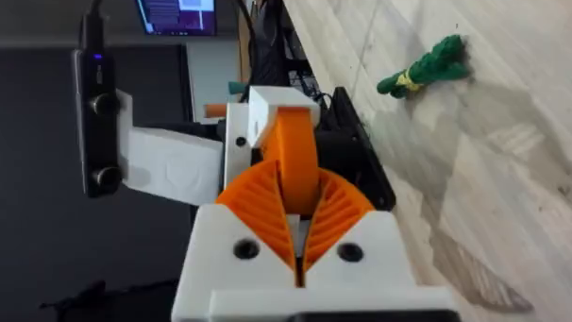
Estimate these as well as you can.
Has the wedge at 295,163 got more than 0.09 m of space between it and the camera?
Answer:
Yes
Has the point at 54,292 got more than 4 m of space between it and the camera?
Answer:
No
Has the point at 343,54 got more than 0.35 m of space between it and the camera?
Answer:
Yes
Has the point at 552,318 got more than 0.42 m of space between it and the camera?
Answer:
No
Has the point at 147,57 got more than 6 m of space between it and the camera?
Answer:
No
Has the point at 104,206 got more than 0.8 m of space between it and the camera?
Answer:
Yes
